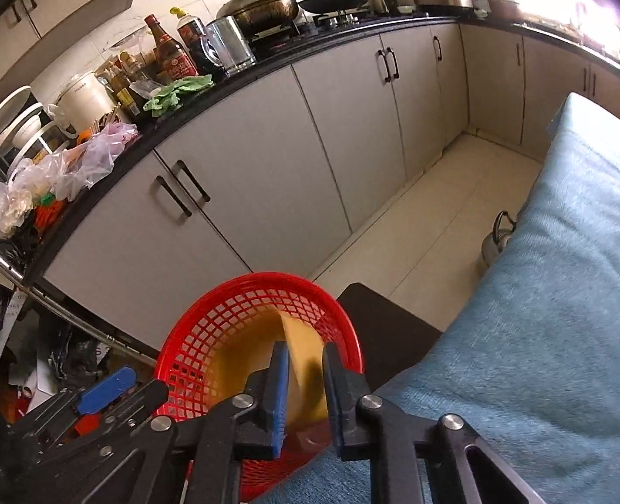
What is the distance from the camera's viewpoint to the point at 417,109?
0.956 metres

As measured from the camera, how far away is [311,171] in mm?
777

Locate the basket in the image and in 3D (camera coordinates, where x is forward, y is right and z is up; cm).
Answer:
(203, 340), at (26.9, -12.0, -9.7)

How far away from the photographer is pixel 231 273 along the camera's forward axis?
758 millimetres

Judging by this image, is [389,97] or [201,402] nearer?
[201,402]

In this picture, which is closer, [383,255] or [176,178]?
[176,178]

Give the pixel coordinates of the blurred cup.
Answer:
(303, 349)

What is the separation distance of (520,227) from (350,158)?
0.782 meters

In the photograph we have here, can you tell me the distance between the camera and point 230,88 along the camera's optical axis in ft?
1.643

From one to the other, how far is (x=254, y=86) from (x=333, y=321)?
577mm

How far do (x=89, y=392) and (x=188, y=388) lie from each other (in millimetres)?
131

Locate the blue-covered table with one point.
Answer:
[568,306]

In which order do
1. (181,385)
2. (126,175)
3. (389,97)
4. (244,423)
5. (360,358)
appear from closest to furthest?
(244,423) < (360,358) < (181,385) < (126,175) < (389,97)

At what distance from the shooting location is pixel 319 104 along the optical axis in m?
0.672

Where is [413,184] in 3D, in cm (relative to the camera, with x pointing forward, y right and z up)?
(119.8, 50.0, 33.7)

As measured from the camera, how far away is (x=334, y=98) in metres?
0.692

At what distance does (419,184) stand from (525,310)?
4.037 feet

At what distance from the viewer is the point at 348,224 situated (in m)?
1.019

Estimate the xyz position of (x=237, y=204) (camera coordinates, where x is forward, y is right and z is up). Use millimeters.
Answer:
(668, -186, 124)

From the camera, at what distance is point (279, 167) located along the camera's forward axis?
2.284 ft
